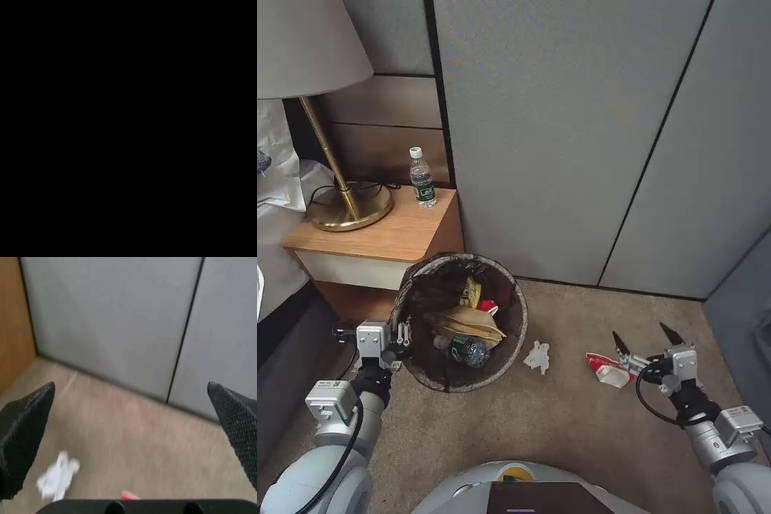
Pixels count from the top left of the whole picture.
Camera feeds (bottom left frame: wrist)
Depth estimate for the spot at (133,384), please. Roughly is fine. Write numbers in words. Six hundred twenty-nine millimetres.
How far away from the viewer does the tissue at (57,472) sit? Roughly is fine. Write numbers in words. Three hundred eighty-nine millimetres.
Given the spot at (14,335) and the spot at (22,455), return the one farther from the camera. The spot at (14,335).
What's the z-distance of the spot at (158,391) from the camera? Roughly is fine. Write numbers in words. Six hundred seven millimetres.
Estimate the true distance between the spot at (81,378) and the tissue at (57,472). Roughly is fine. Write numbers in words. Two hundred sixty-four millimetres.
